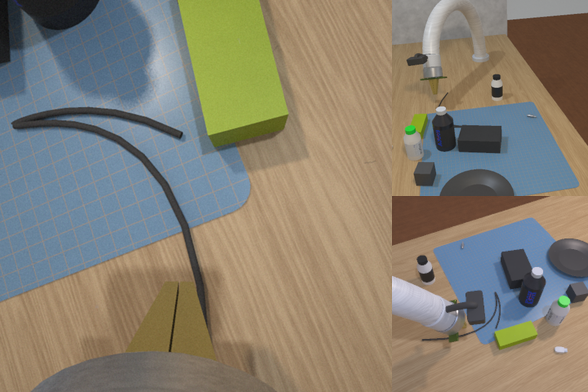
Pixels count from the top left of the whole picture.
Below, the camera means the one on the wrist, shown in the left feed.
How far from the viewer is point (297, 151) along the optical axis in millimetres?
195

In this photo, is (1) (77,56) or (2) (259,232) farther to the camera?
(1) (77,56)

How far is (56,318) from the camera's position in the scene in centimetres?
21.6

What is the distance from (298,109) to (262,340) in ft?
0.475

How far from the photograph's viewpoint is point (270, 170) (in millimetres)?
197

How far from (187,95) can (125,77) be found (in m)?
0.047

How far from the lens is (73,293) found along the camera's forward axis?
21.5 cm

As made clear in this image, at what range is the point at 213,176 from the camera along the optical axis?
203 mm

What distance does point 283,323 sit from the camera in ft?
0.618

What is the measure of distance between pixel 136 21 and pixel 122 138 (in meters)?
0.086

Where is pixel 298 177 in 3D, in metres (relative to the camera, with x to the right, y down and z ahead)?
(0.064, -0.012, 0.194)

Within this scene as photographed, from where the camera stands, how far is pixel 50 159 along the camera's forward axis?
226mm

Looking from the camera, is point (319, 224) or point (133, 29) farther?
point (133, 29)

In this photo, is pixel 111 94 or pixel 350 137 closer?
pixel 350 137

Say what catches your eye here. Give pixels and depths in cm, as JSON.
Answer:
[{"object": "block", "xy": [234, 68], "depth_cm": 17.7}]

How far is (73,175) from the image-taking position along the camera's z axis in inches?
8.72

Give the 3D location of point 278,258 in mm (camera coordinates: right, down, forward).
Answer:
(51, 38, 192)
